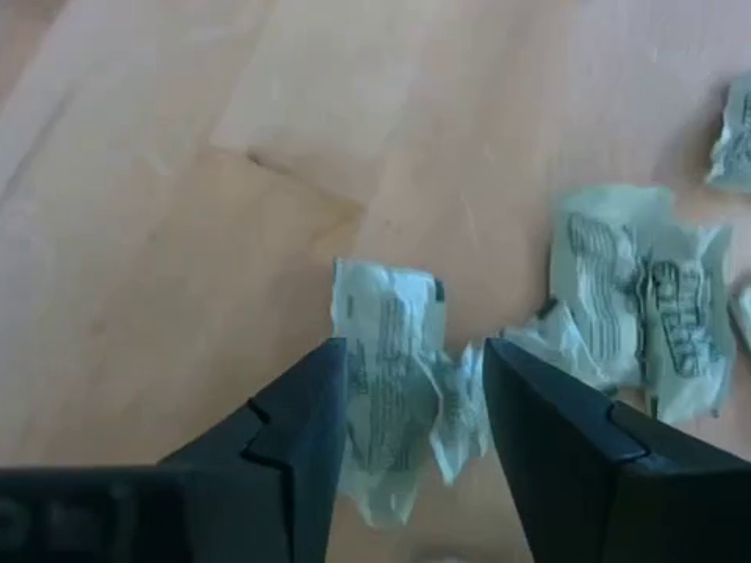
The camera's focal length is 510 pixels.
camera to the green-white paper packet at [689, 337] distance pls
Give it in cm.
I'd say 13.3 centimeters.
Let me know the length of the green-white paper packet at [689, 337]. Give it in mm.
I make the green-white paper packet at [689, 337] about 51 millimeters.
